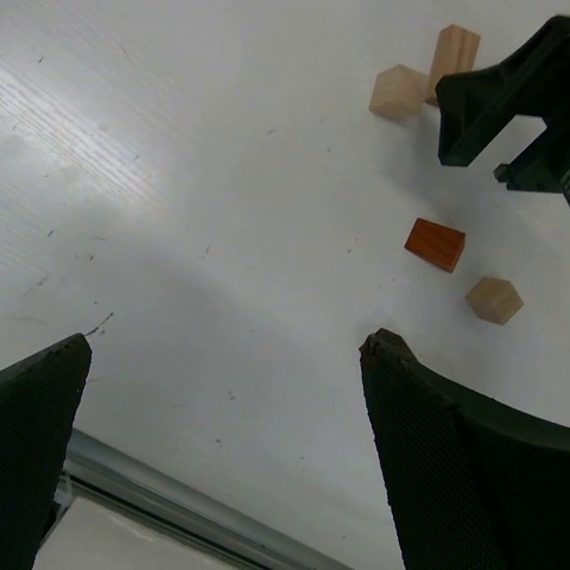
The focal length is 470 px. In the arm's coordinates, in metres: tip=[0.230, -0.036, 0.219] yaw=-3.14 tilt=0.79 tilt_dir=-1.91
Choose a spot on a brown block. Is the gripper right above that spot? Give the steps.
Brown block: at (439, 244)
Going straight down, the gripper lands at: (144, 272)
Offset right in the image ≈ 0.244 m
Offset up in the image ≈ 0.021 m
Image right, in the arm's axes = (cos(yaw), sin(yaw)) = (cos(-3.14), sin(-3.14)) = (-1.000, -0.002)
Image up, in the arm's axes = (-sin(yaw), cos(yaw)) = (0.002, -1.000)
Move = offset right * image right + offset up * image up = 0.244 * (-1.000, -0.002) + 0.021 * (0.002, -1.000) = (-0.244, -0.021) m
Goal = tip + move = (0.230, -0.036) + (-0.244, -0.021) = (-0.014, -0.057) m
Length of the move = sqrt((-0.244)^2 + (-0.021)^2) = 0.245 m
Lined up (within 0.02 m)? 0.245 >= 0.02, so no
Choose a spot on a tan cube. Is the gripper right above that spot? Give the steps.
Tan cube: at (400, 86)
Going straight down, the gripper lands at: (144, 272)
Offset right in the image ≈ 0.188 m
Offset up in the image ≈ 0.140 m
Image right, in the arm's axes = (cos(yaw), sin(yaw)) = (cos(-3.14), sin(-3.14)) = (-1.000, -0.002)
Image up, in the arm's axes = (-sin(yaw), cos(yaw)) = (0.002, -1.000)
Move = offset right * image right + offset up * image up = 0.188 * (-1.000, -0.002) + 0.140 * (0.002, -1.000) = (-0.188, -0.140) m
Goal = tip + move = (0.230, -0.036) + (-0.188, -0.140) = (0.042, -0.176) m
Length of the move = sqrt((-0.188)^2 + (-0.140)^2) = 0.234 m
Lined up (within 0.02 m)? 0.234 >= 0.02, so no
